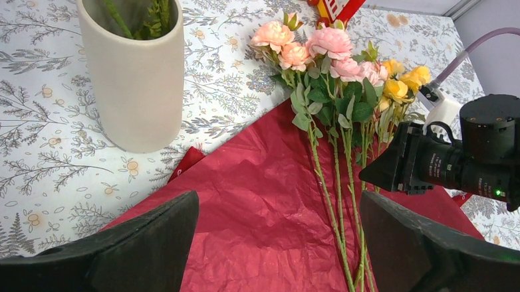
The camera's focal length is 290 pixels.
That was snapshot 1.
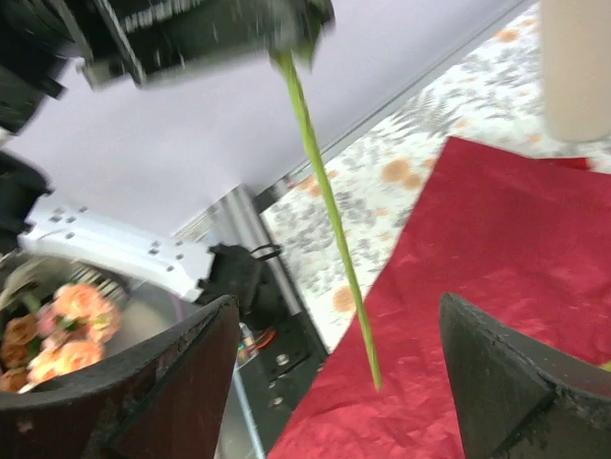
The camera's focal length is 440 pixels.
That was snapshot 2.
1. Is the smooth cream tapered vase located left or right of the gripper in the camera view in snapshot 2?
Right
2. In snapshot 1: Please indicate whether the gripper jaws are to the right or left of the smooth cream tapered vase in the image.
Right
